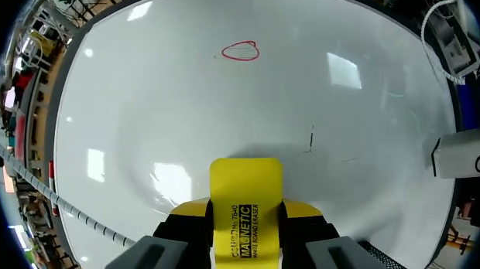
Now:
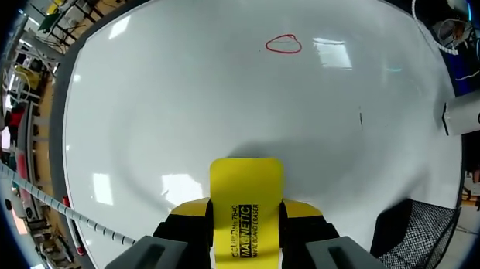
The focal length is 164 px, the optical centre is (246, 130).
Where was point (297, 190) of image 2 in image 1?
hidden
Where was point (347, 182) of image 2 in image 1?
hidden
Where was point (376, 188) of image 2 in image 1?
hidden
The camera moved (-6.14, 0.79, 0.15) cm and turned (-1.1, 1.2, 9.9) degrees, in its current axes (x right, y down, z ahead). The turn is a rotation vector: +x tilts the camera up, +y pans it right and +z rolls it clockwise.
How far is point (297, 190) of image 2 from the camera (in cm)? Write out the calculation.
Same point in image 1: hidden, so can't triangulate
Estimated depth ≈ 13.2 cm
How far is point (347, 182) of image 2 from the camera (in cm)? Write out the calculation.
Same point in image 1: hidden, so can't triangulate
Estimated depth ≈ 13.0 cm
